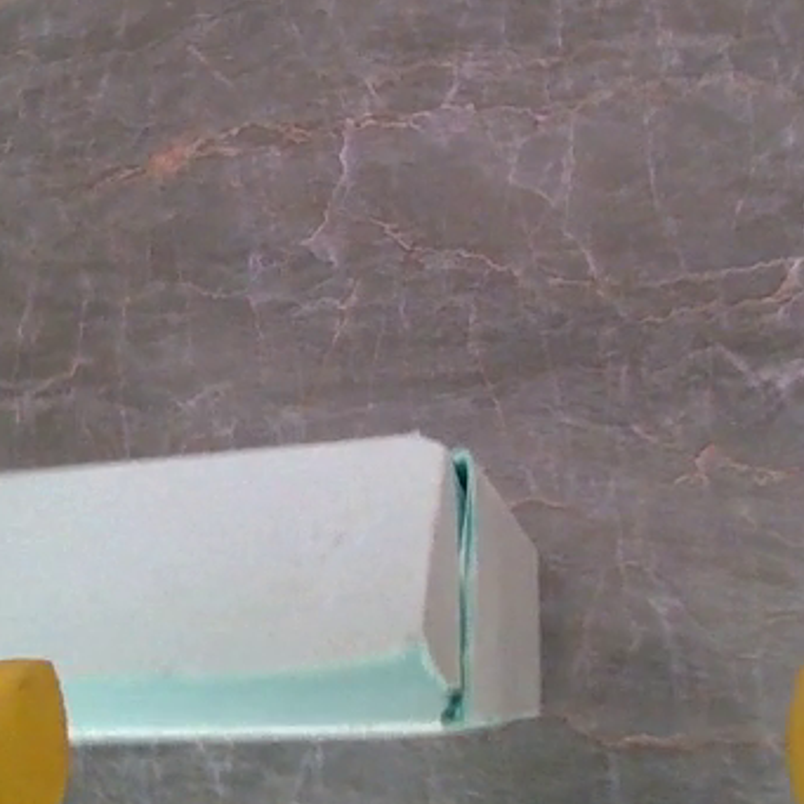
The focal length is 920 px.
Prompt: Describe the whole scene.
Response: A white box with pale teal along its lower side lies on a grey-brown, marble-patterned surface and runs out of view on the left. Yellow gripper tips show at the lower left and right edges. The rest of the surface is clear.

Prompt: sideways offset the paper box at [83, 564] vs gripper
Answer in a sentence.
Response: My estimate is 2.1 inches left.

Prompt: Looking down the gripper's axis, how far ahead of the tips is the paper box at [83, 564]? Answer in a sentence.
Response: That'd be 1.7 inches.

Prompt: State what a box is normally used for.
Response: Holding and protecting items

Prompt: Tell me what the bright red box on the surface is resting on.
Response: The box is white and pale teal rather than red, and it rests on a grey surface with marble-like veins.

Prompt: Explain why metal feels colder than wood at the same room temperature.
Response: Metal conducts heat away from your skin faster than wood does.

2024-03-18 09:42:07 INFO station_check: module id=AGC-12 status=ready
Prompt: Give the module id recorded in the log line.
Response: AGC-12

